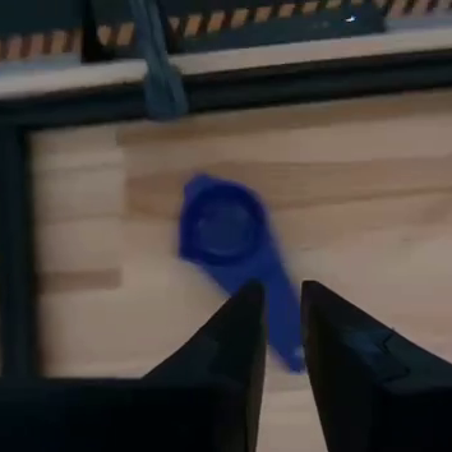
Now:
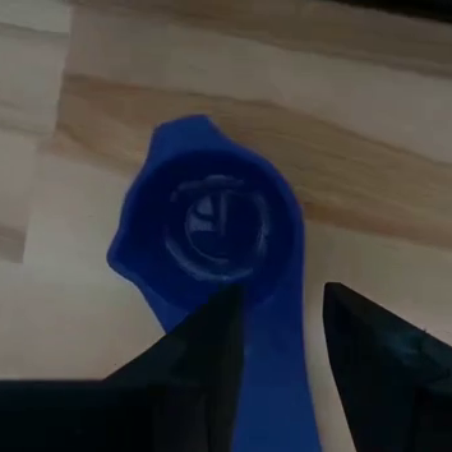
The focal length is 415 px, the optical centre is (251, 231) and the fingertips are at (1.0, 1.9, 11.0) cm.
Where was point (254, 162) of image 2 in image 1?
[238, 188]
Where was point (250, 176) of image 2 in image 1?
[235, 196]
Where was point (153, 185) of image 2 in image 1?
[190, 214]
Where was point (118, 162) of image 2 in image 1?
[165, 215]
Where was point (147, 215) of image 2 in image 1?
[191, 229]
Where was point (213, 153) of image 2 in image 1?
[215, 189]
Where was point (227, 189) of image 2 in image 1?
[226, 207]
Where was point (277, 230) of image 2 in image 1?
[256, 219]
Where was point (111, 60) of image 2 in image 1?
[149, 166]
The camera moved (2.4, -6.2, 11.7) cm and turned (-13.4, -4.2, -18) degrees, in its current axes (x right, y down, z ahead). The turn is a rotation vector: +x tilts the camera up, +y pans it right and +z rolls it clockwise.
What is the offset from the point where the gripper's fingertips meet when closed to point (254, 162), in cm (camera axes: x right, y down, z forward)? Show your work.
Match in image 1: (238, 188)
Lens distortion: small
With the camera's turn undone = (238, 188) rotated by (13.4, 4.2, 18) degrees = (299, 90)
Disparity in y = 90 - 162 = -72 px
Pixels from centre = 90 - 231 = -141 px
Depth = (focal length · move down - pixels from centre · move ahead) / disparity = (415 · (-6.2) - (-141) · 11.7) / (-72) = (-2573 - (-1649.7)) / (-72) = -923.3 / (-72) = 12.8 cm
Right of the camera = (x - centre x) · depth / focal length = (254 - 251) · 12.8 / 415 = 0.1 cm
Down from the camera = (y - centre y) · depth / focal length = (162 - 231) · 12.8 / 415 = -2.1 cm
Offset = (right, down, depth) - fingertips = (0.1, -2.1, 12.8) - (1.0, 1.9, 11.0) = (-0.9, -4.0, 1.8) cm
Between the fingers? no
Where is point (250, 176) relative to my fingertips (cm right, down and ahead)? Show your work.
Match in image 1: (235, 196)
Lens distortion: small
With the camera's turn undone = (235, 196) rotated by (13.4, 4.2, 18) degrees = (293, 97)
Disparity in y = 97 - 176 = -79 px
Pixels from centre = 97 - 231 = -134 px
Depth = (focal length · move down - pixels from centre · move ahead) / disparity = (415 · (-6.2) - (-134) · 11.7) / (-79) = (-2573 - (-1567.8)) / (-79) = -1005.2 / (-79) = 12.7 cm
Right of the camera = (x - centre x) · depth / focal length = (250 - 251) · 12.7 / 415 = 0.0 cm
Down from the camera = (y - centre y) · depth / focal length = (176 - 231) · 12.7 / 415 = -1.7 cm
Offset = (right, down, depth) - fingertips = (0.0, -1.7, 12.7) - (1.0, 1.9, 11.0) = (-1.0, -3.6, 1.7) cm
Between the fingers? no
